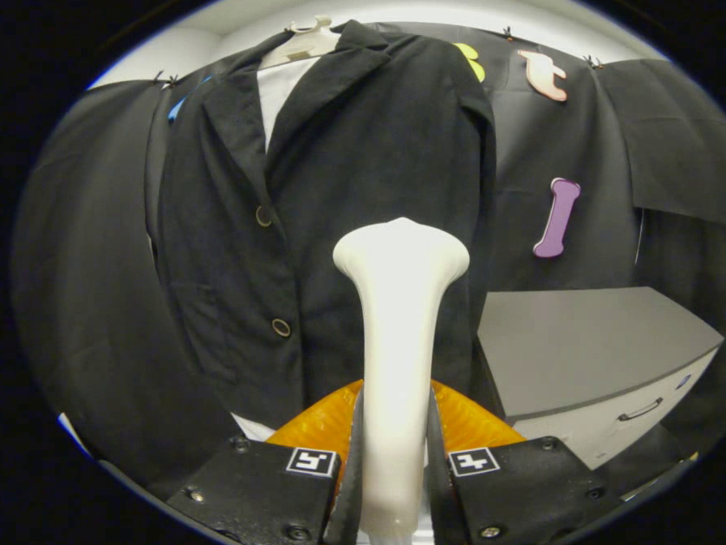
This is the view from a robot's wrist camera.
### Depth reading at the black two-button suit jacket at (x=327, y=210), in millimeters? Digits only.
236

### how much further back is the point at (x=318, y=373) compared to the point at (x=407, y=143)
[millimeters] Digits only.
58

### Determine the distance from the black two-button suit jacket at (x=327, y=210) to the point at (x=198, y=266). [millimeters] Digits only.
173

### What's the camera depth reading for the point at (x=528, y=302), in millimeters? Digits only.
376

### Please tell me whether the point at (x=569, y=203) or the point at (x=198, y=266) is farther from the camera.
point at (x=569, y=203)

### How far back from the lens is the point at (x=318, y=362), in millimeters? Digits only.
268

